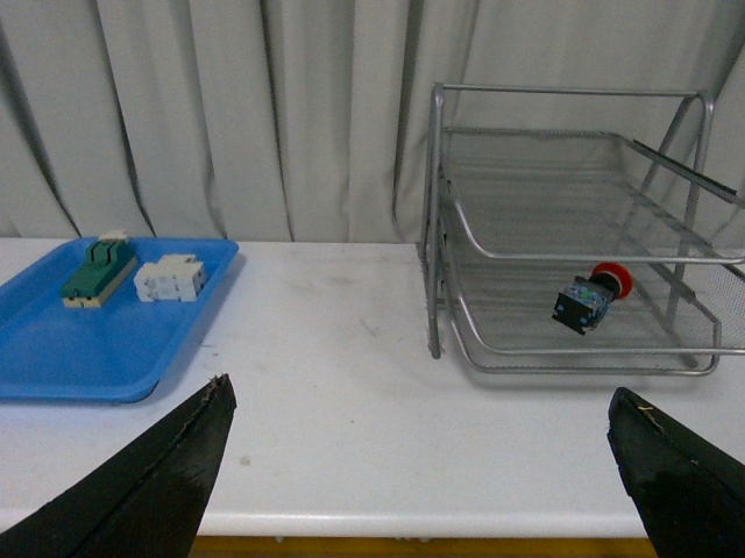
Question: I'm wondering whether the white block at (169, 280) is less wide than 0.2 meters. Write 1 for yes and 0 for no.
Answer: 1

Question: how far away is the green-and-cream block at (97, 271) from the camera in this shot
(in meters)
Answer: In this image, the depth of the green-and-cream block at (97, 271) is roughly 0.607 meters.

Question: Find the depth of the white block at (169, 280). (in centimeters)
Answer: The depth of the white block at (169, 280) is 58.8 centimeters.

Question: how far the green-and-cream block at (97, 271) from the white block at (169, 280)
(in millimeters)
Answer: The actual distance between the green-and-cream block at (97, 271) and the white block at (169, 280) is close to 107 millimeters.

